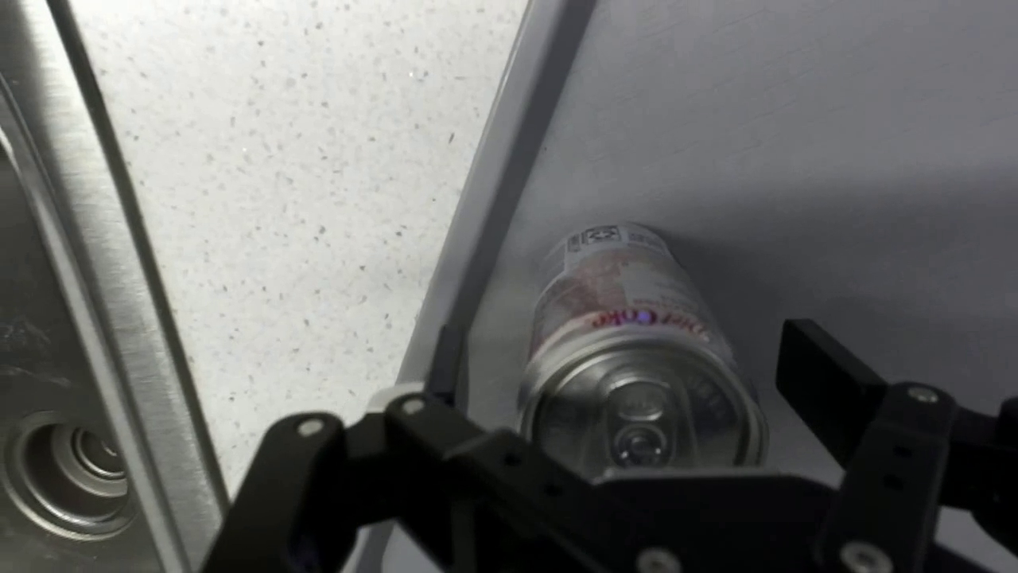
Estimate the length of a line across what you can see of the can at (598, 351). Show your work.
Actual size ~ 4.5 cm
Edges: (528, 357), (726, 342)
Size in pixels = sqrt((726 - 528)**2 + (357 - 342)**2) = 199 px
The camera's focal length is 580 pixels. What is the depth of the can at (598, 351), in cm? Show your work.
Depth = focal length * actual size / size in pixels = 580 * 4.5 / 199 = 13.1 cm
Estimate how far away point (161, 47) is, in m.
0.215
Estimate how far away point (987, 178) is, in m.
0.205
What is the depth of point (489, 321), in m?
0.236
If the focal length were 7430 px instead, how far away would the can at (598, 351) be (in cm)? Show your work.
Depth = focal length * actual size / size in pixels = 7430 * 4.5 / 199 = 168.0 cm
